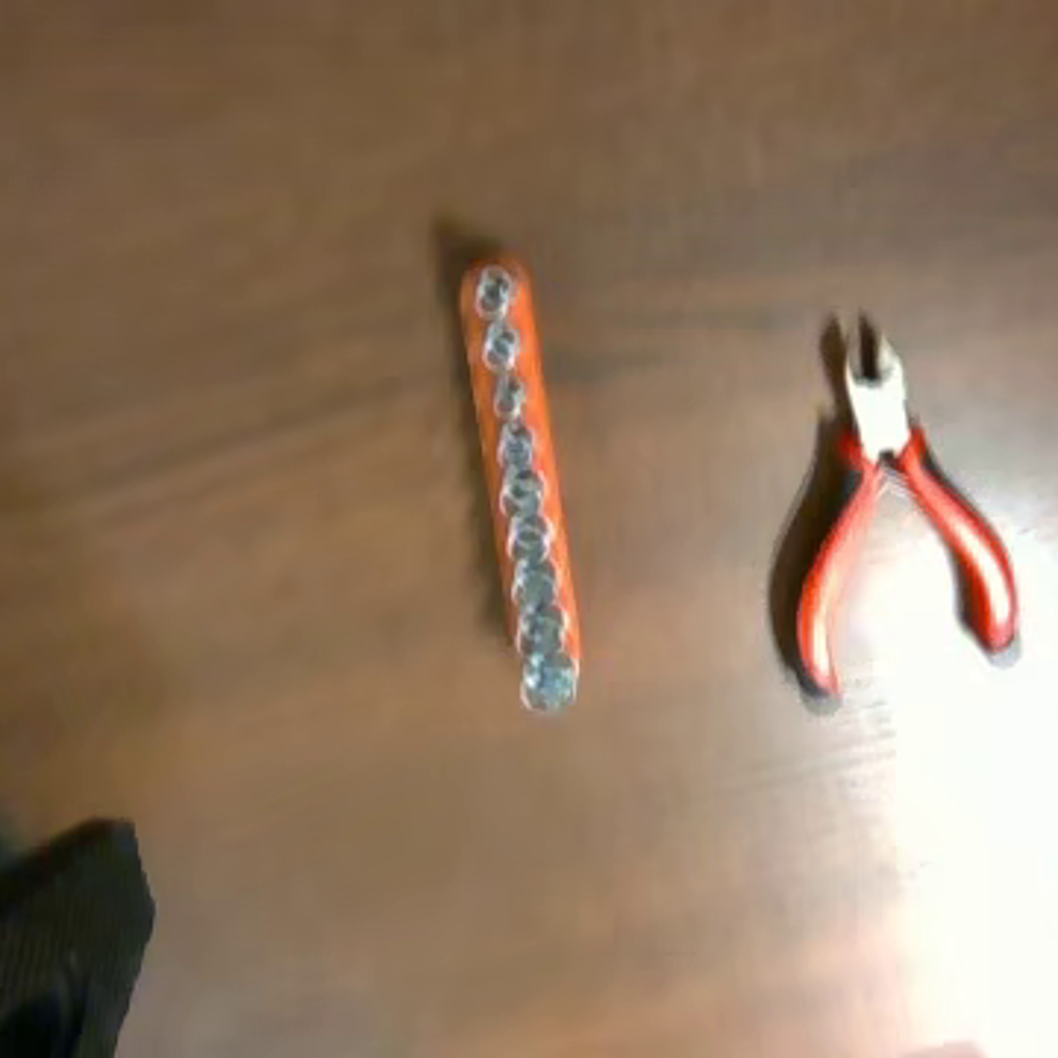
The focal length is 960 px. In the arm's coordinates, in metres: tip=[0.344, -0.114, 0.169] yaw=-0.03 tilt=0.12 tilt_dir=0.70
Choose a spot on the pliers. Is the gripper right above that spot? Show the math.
Pliers: pixel (886, 442)
Where the gripper would land: (552, 429)
Error right in the image ≈ 0.095 m
Error up in the image ≈ -0.005 m
Image right, in the arm's axes = (cos(yaw), sin(yaw)) = (cos(-0.03), sin(-0.03)) = (1.000, -0.030)
Image up, in the arm's axes = (-sin(yaw), cos(yaw)) = (0.030, 1.000)
Move = error right · image right + error up · image up = 0.095 · (1.000, -0.030) + (-0.005) · (0.030, 1.000) = (0.095, -0.008) m
Target = tip + move = (0.344, -0.114) + (0.095, -0.008) = (0.439, -0.122) m
Length of the move = √(0.095² + (-0.008)²) = 0.095 m
Lined up (within 0.02 m)? 0.095 ≥ 0.02, so no
